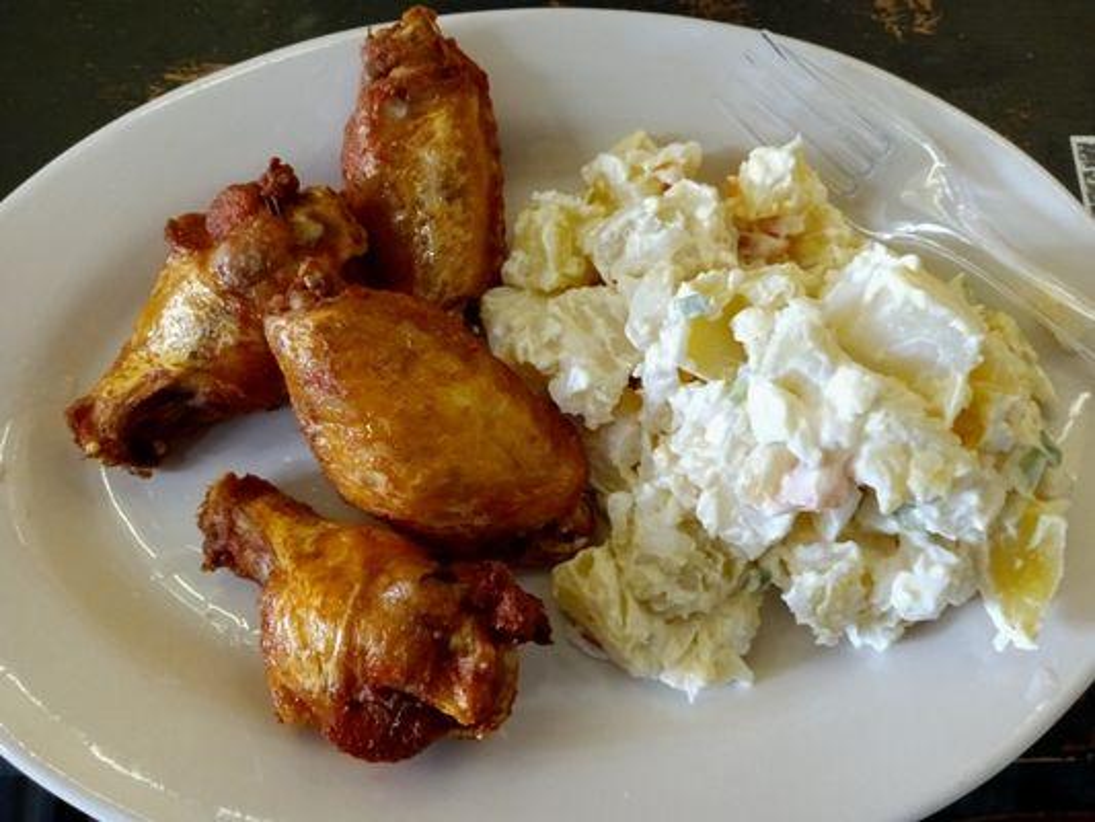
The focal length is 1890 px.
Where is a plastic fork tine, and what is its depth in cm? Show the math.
Location: (828, 109)
Endpoints: (763, 33), (878, 163)
Size in pixels = √((878 - 763)² + (163 - 33)²) = 174 px
Physical size ≈ 4.1 cm
Distance from the camera = focal length · physical size / size in pixels = 1890 · 4.1 / 174 = 44.5 cm
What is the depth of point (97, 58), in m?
0.50
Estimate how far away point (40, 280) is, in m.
0.43
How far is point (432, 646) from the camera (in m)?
0.37
